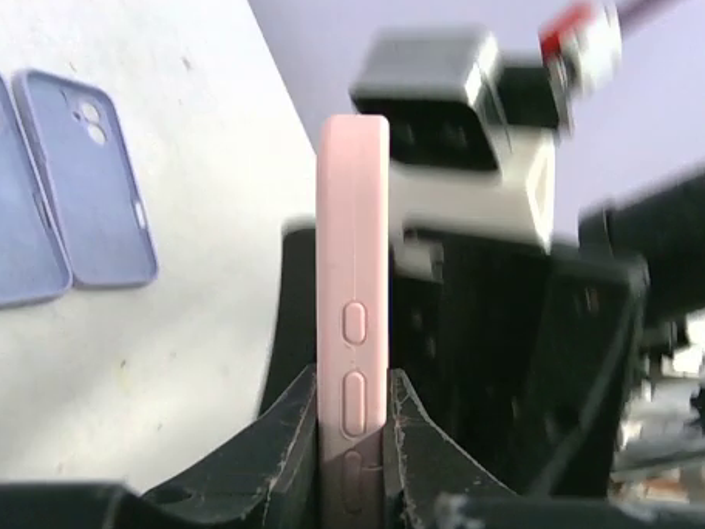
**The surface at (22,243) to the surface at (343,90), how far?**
0.497 m

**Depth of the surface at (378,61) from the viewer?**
0.185 m

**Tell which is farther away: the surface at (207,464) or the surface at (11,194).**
The surface at (11,194)

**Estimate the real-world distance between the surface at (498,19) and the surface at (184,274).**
0.470 m

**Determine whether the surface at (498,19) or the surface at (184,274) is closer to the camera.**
The surface at (184,274)

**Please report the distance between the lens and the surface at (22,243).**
0.371 m

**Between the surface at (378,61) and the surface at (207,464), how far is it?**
0.137 m

